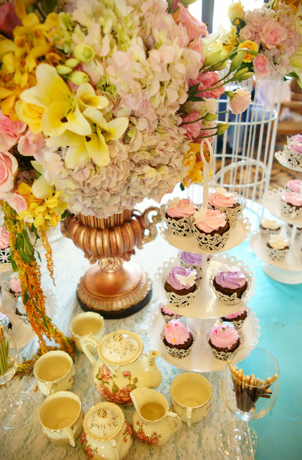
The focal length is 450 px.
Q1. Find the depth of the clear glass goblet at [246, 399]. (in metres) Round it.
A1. That's 0.73 m.

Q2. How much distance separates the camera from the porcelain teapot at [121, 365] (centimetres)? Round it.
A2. About 80 cm.

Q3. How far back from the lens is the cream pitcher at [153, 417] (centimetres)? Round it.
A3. I'd estimate 82 cm.

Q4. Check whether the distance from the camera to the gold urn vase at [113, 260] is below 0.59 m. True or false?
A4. false

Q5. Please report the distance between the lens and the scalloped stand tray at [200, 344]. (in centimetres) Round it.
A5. The scalloped stand tray at [200, 344] sits about 96 cm away.

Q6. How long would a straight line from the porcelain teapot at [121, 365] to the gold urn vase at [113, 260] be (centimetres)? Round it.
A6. Somewhere around 33 cm.

